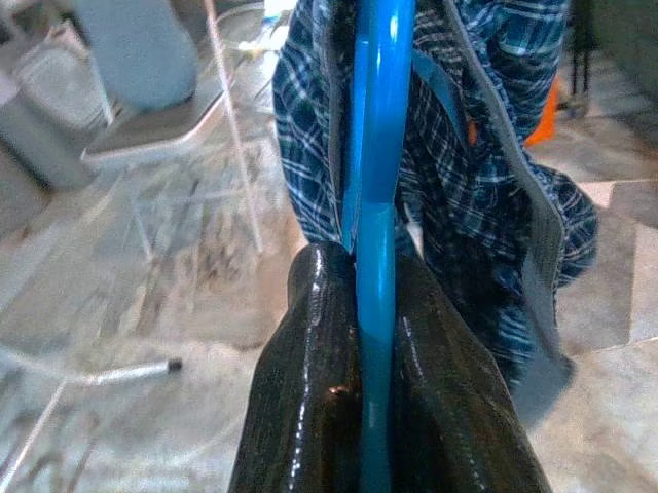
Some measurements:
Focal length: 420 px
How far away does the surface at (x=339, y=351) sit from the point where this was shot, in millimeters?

Maybe 61 mm.

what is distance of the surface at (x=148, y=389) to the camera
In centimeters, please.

Its depth is about 103.9 cm.

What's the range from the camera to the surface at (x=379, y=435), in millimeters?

About 65 mm from the camera.

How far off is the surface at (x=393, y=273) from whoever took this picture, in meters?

The depth is 0.071 m.

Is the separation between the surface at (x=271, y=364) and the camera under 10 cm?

yes

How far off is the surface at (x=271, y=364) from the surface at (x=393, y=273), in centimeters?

It comes to 2.5 cm.

